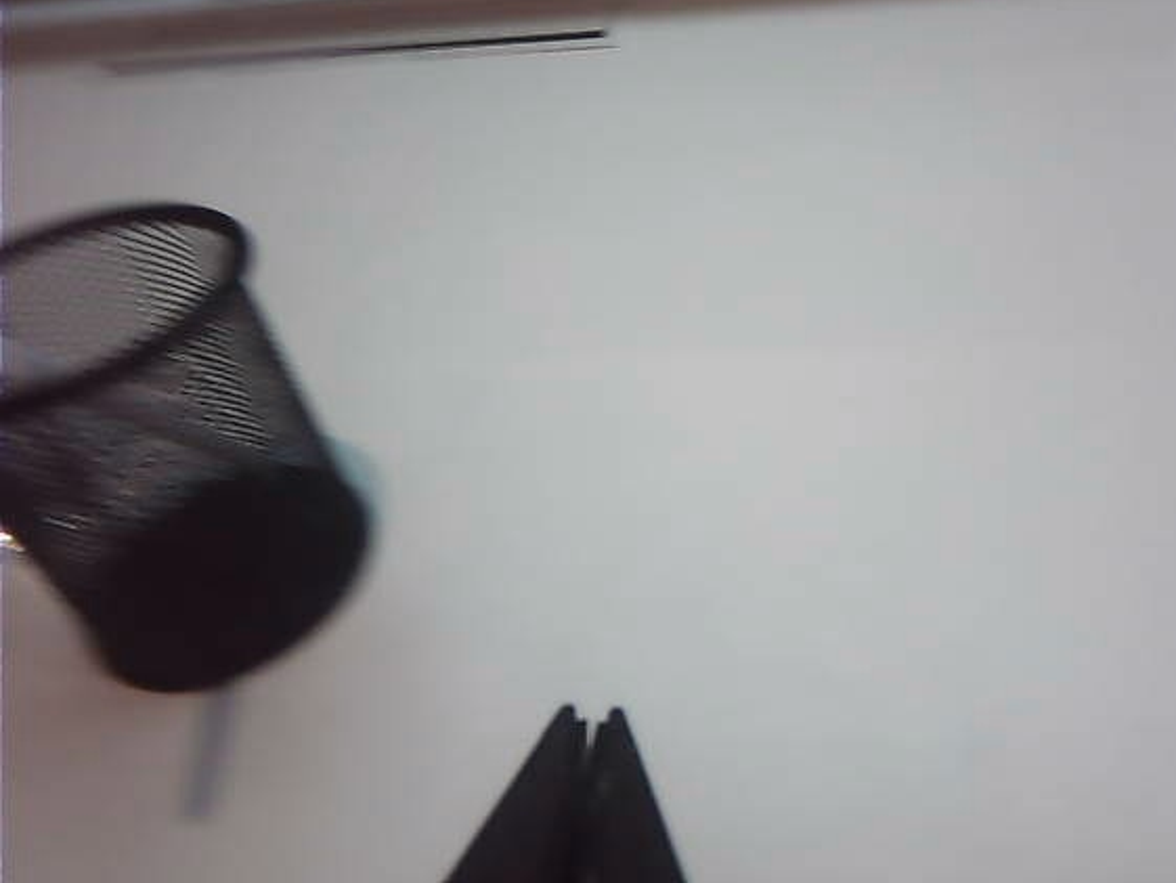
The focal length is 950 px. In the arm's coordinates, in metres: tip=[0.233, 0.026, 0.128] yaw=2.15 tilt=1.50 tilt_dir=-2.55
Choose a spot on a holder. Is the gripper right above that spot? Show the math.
Holder: at (181, 451)
Where the gripper would land: below the image
Offset right in the image ≈ -0.122 m
Offset up in the image ≈ 0.118 m
Image right, in the arm's axes = (cos(yaw), sin(yaw)) = (cos(2.15), sin(2.15)) = (-0.547, 0.837)
Image up, in the arm's axes = (-sin(yaw), cos(yaw)) = (-0.837, -0.547)
Move = offset right · image right + offset up · image up = -0.122 · (-0.547, 0.837) + 0.118 · (-0.837, -0.547) = (-0.032, -0.167) m
Goal = tip + move = (0.233, 0.026) + (-0.032, -0.167) = (0.201, -0.141) m
Distance to move = √((-0.032)² + (-0.167)²) = 0.170 m
Lined up (within 0.02 m)? 0.170 ≥ 0.02, so no
